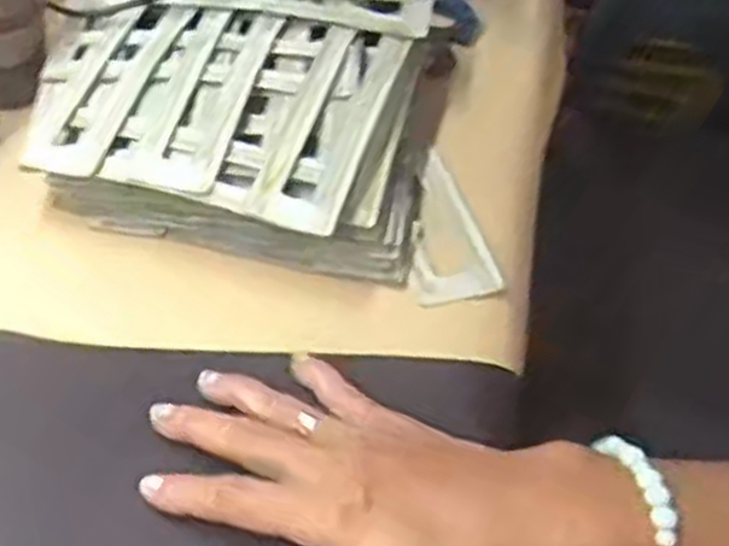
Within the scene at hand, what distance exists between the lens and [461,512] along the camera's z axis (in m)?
0.33

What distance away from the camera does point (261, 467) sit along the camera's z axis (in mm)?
355

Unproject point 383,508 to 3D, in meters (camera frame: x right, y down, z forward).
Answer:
(0.006, 0.082, 0.329)

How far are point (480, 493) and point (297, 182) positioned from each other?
17.2 centimetres

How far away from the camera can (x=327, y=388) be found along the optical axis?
1.289ft

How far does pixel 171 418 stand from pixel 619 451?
0.17 metres

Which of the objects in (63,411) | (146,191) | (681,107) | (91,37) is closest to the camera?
(63,411)

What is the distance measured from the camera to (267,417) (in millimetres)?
370

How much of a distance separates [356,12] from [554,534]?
0.975 feet

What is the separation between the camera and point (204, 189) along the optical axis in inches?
16.52

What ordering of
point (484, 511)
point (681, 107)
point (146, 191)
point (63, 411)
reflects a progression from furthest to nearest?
1. point (681, 107)
2. point (146, 191)
3. point (63, 411)
4. point (484, 511)

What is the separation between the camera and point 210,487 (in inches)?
13.61

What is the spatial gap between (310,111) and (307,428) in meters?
0.17

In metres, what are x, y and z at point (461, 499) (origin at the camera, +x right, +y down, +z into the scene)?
(0.032, 0.078, 0.328)

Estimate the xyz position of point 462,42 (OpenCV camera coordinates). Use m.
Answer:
(0.054, -0.135, 0.582)

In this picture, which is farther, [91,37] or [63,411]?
[91,37]

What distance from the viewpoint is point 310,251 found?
1.456 ft

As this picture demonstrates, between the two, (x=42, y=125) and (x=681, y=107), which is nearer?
(x=42, y=125)

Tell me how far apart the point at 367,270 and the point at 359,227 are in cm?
2.2

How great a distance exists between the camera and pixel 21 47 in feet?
1.54

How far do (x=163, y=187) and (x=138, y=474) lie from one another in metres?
0.13

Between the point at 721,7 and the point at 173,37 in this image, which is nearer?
the point at 173,37

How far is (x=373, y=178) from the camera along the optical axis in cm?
44.7
